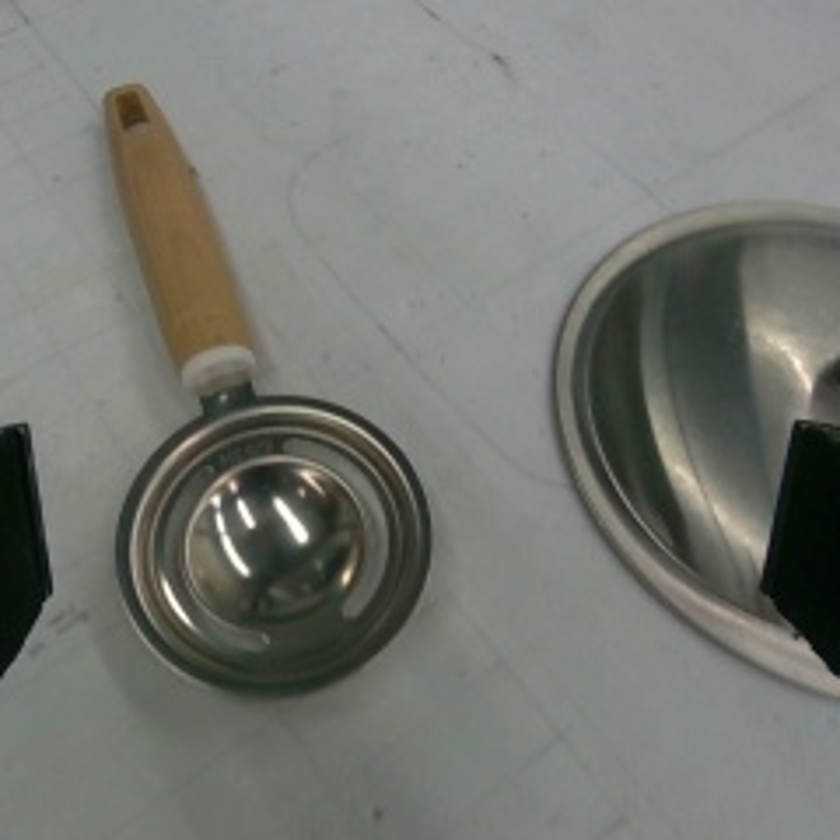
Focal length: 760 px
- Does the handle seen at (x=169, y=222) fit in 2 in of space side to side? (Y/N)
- Y
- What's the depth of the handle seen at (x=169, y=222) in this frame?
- 216 mm
